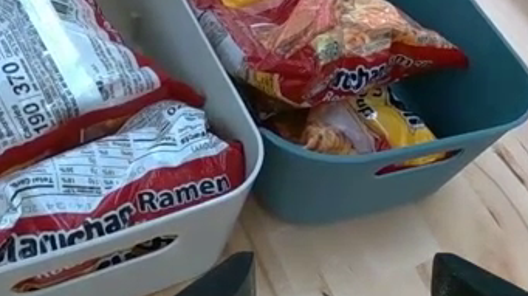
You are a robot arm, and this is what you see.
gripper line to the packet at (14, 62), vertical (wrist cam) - up by 3.3 cm
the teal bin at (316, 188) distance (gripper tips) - 11.9 cm
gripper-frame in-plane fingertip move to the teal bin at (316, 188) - left by 0.3 cm and down by 2.3 cm
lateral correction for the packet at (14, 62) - left
